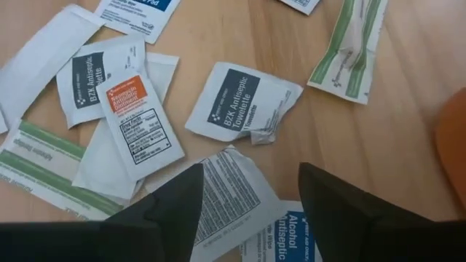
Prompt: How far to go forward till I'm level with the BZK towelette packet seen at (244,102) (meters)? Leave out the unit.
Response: 0.036

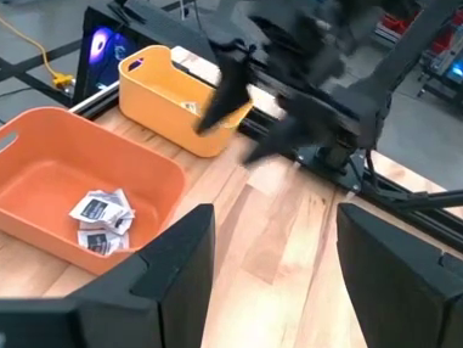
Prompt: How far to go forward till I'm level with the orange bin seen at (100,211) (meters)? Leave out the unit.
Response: 0.306

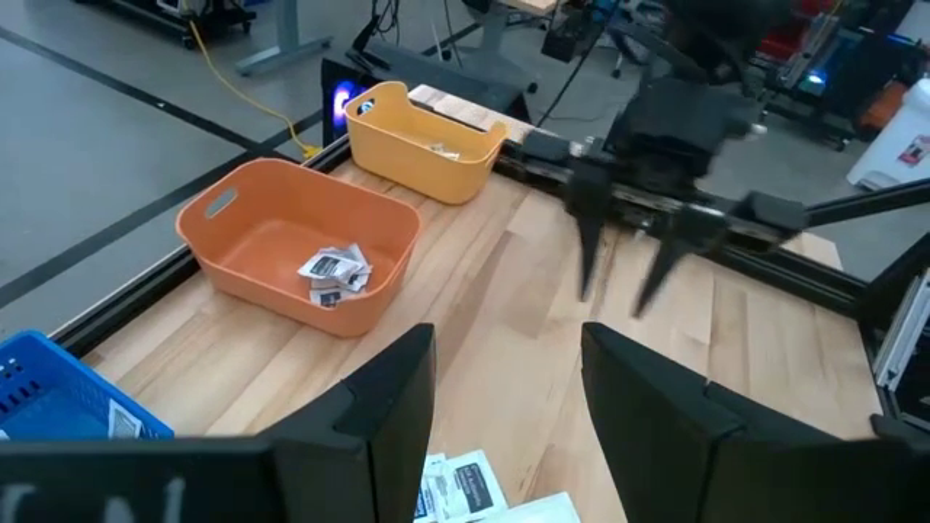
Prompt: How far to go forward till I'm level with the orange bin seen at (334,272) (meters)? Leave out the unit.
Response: 0.354

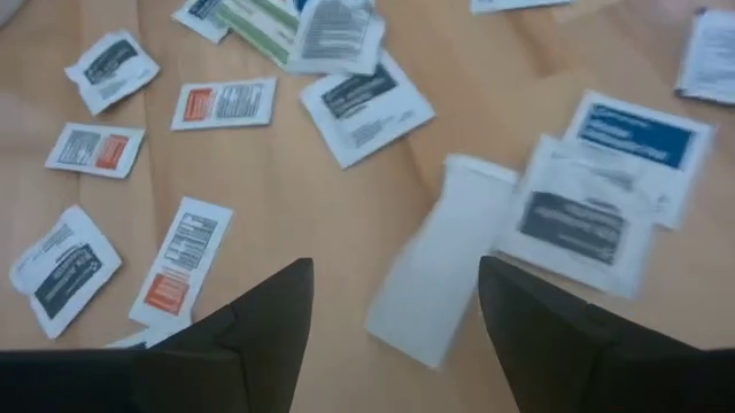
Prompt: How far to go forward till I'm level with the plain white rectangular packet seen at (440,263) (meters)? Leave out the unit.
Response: 0.040

